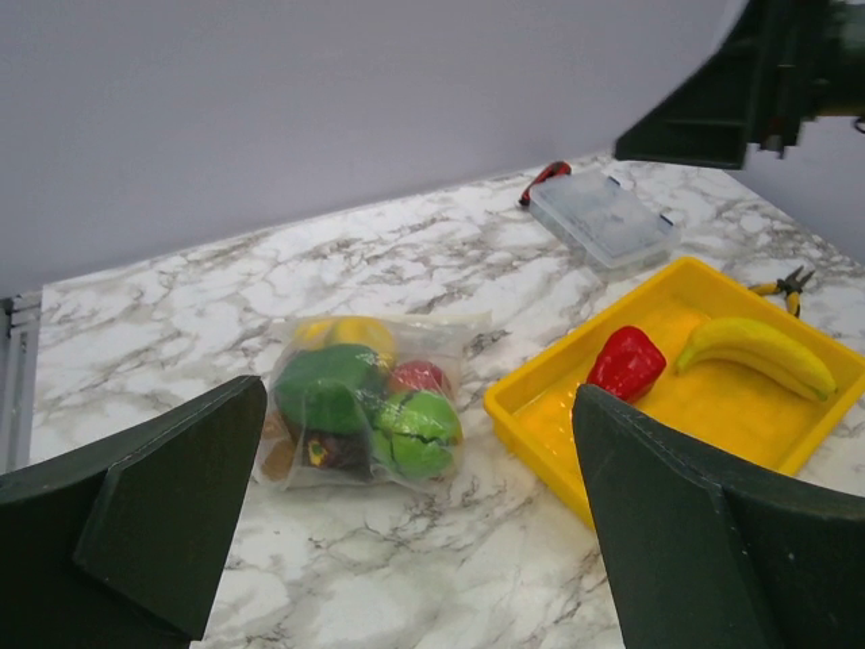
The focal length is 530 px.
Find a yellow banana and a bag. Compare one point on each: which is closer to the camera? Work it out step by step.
Yellow banana: at (752, 344), depth ≈ 58.7 cm
Bag: at (361, 391), depth ≈ 45.2 cm
Depths: 45.2 < 58.7
Answer: bag
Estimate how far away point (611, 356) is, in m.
0.568
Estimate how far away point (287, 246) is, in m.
0.783
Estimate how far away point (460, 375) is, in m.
0.618
